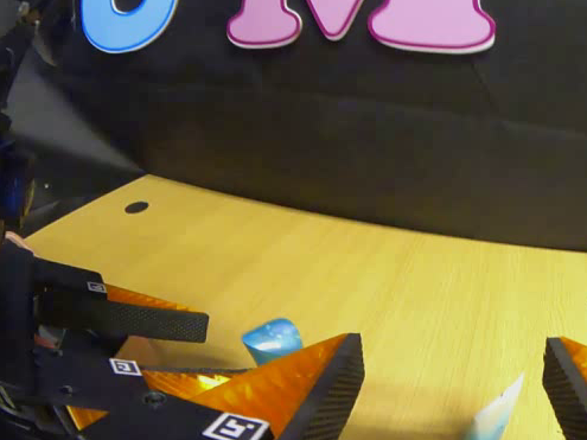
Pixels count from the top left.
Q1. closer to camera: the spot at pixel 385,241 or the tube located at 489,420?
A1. the tube located at 489,420

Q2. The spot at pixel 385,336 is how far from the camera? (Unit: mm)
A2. About 410 millimeters.

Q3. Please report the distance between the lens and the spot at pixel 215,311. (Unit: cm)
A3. I'd say 48.9 centimeters.

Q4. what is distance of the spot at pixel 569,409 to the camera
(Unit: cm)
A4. I'd say 8.4 centimeters.

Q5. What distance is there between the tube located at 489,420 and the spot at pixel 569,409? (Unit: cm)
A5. The distance is about 15.7 centimeters.

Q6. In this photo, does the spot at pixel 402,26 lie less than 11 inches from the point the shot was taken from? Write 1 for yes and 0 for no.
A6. 0

